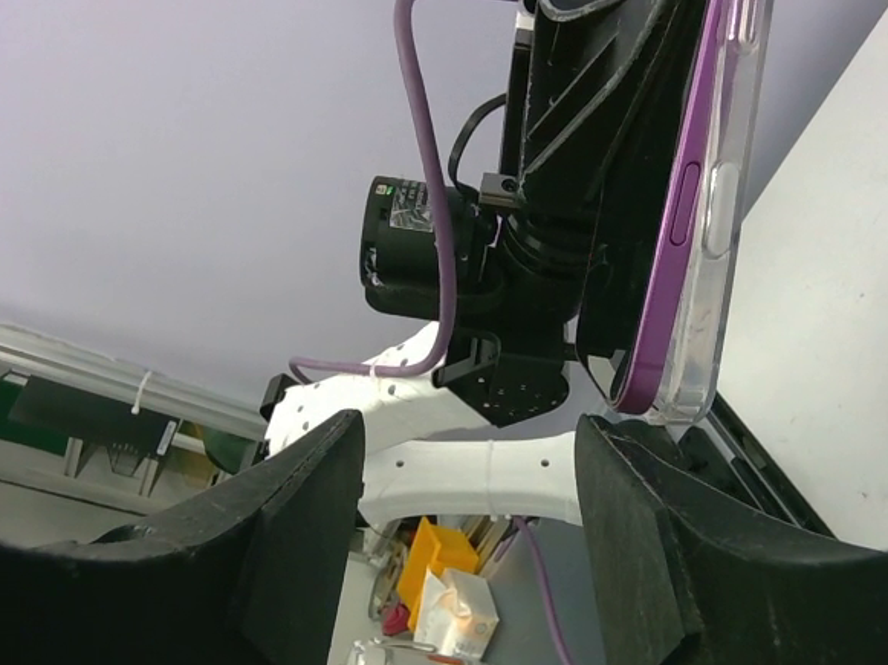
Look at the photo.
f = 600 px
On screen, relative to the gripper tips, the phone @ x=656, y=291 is higher.
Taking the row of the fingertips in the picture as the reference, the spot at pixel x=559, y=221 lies above it.
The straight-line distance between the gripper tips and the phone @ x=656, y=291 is 2 in.
